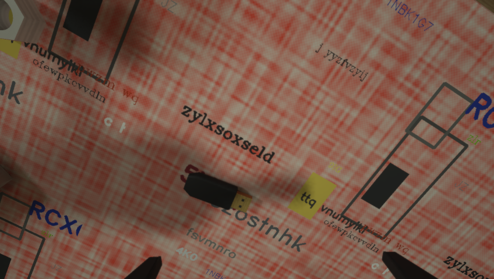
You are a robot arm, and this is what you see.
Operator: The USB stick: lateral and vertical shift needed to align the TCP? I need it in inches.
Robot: 1.3 left, 0.3 up
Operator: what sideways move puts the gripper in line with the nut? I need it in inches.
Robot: 5.3 left
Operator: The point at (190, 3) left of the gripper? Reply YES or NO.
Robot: YES
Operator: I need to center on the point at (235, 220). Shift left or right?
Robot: left
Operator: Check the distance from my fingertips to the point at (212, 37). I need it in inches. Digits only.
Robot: 5.0
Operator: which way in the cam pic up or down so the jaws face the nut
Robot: up
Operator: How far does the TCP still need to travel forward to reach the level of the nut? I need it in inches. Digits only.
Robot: 2.0
